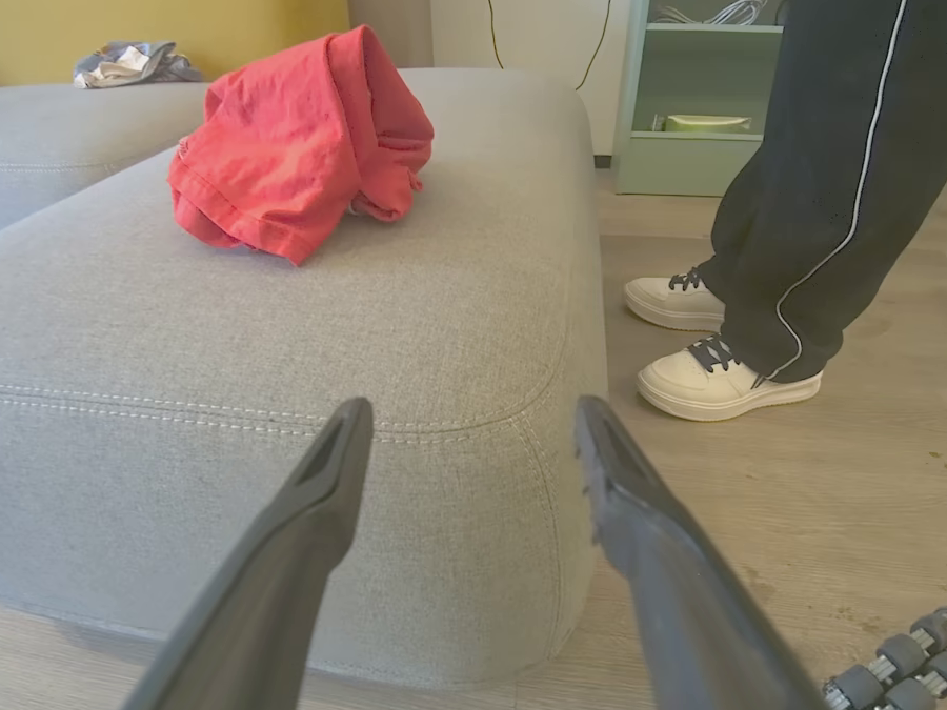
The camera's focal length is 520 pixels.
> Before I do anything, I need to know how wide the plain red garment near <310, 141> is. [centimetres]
11.7
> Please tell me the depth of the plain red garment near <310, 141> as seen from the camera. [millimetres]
321
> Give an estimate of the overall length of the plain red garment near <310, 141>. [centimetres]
17.8
